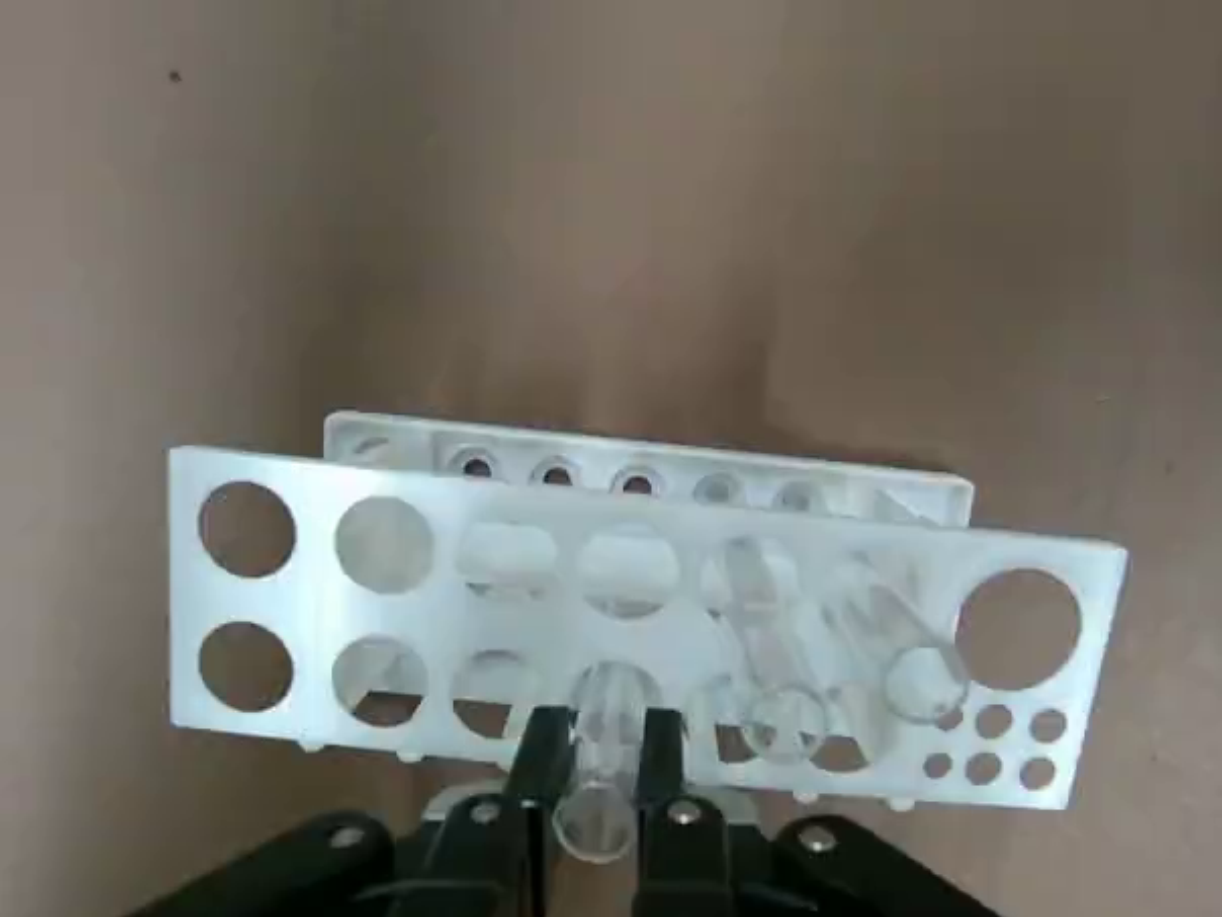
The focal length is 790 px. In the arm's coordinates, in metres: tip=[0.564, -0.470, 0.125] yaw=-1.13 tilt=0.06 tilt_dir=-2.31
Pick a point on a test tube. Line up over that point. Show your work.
Test tube: at (599, 778)
Where the gripper would land: (609, 751)
Error right in the picture: about -0.001 m
Error up in the picture: about 0.008 m, after correcting for the viewing angle (in raw pixels, the point is below the landing spot)
Picture right, in the arm's axes = (cos(yaw), sin(yaw)) = (cos(-1.13), sin(-1.13)) = (0.427, -0.904)
Picture up, in the arm's axes = (-sin(yaw), cos(yaw)) = (0.904, 0.427)
Move = error right * picture right + error up * picture up = -0.001 * (0.427, -0.904) + 0.008 * (0.904, 0.427) = (0.007, 0.004) m
New position = tip + move = (0.564, -0.470) + (0.007, 0.004) = (0.571, -0.466) m
Length of the move = sqrt(0.007^2 + 0.004^2) = 0.008 m
Lined up to begin with (within 0.02 m)? 0.008 < 0.02, so yes
